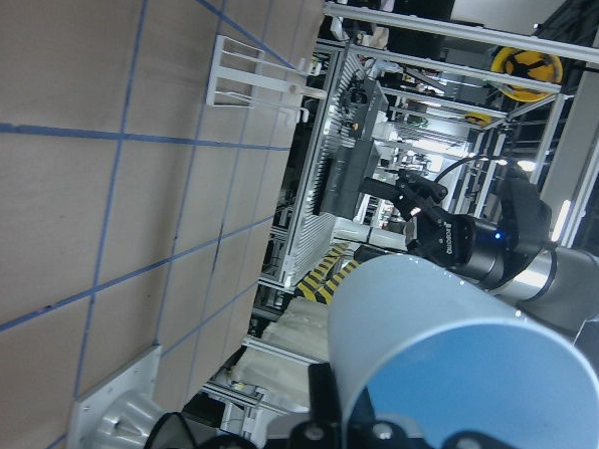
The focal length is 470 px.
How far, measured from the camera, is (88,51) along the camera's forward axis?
56.7 cm

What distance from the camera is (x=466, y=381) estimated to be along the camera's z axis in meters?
0.191

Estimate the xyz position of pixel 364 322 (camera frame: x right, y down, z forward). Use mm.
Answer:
(21, 32, 150)

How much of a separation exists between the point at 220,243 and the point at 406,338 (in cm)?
109.7

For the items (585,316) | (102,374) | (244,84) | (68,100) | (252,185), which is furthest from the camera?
(252,185)

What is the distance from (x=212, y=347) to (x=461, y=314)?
131.9 centimetres

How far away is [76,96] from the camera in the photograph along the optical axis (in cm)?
56.9

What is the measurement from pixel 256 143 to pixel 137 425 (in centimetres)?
73.3

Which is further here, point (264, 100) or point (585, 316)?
point (264, 100)

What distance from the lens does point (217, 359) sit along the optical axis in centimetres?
144.7

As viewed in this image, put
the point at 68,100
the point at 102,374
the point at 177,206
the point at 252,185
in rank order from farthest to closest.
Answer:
the point at 252,185 > the point at 177,206 > the point at 102,374 > the point at 68,100

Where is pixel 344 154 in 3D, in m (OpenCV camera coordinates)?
(0.222, -0.350, 2.316)

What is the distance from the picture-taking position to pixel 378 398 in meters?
0.195

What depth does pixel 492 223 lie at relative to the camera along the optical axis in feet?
1.632

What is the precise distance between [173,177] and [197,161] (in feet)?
0.306

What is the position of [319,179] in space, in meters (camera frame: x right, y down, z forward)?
(0.096, -0.222, 2.284)

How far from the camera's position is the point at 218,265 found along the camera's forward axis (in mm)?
1225

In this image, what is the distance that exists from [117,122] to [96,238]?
6.80 inches

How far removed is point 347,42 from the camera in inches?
81.56

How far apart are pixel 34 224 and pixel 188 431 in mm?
475

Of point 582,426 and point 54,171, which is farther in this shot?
point 54,171

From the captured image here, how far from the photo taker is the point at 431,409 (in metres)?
0.197

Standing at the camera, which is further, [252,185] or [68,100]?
[252,185]
